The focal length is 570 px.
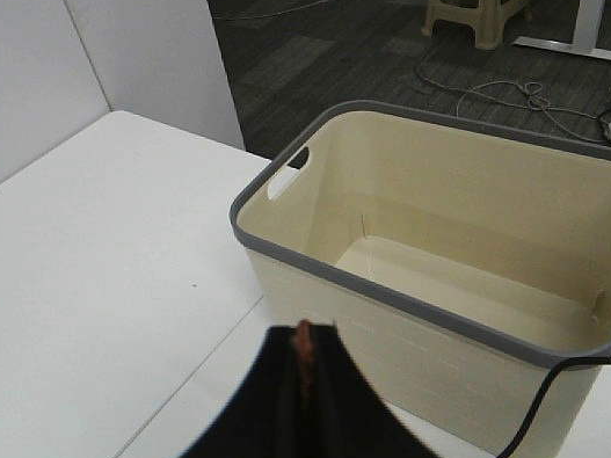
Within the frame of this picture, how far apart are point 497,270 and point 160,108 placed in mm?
895

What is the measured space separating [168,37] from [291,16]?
1.931m

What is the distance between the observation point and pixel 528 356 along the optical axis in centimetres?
40.8

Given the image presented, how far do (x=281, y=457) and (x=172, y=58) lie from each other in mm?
1330

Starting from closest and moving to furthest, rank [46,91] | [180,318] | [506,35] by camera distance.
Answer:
[180,318] < [46,91] < [506,35]

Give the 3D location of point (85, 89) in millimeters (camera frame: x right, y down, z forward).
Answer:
(-433, -273, 1120)

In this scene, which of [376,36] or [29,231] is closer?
[29,231]

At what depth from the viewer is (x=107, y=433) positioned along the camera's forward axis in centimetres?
64.6

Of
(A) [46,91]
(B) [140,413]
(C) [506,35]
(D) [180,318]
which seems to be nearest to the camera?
(B) [140,413]

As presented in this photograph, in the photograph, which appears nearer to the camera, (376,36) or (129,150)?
(129,150)

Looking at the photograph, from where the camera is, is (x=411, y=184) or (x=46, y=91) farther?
(x=46, y=91)

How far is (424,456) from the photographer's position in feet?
0.241

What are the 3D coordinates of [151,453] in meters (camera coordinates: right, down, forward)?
(-0.165, 0.241, 0.620)

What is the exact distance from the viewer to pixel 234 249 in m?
0.823

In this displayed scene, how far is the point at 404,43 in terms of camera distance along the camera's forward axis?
2.661m

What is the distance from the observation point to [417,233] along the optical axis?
29.26 inches

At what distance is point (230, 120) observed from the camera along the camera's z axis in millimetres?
1562

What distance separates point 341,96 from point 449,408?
78.96 inches

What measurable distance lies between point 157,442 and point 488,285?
424 mm

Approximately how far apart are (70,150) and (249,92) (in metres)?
1.536

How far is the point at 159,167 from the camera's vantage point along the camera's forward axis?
100.5 centimetres

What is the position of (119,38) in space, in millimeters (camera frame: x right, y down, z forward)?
(-376, -385, 1154)

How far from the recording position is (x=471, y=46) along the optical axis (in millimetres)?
2543
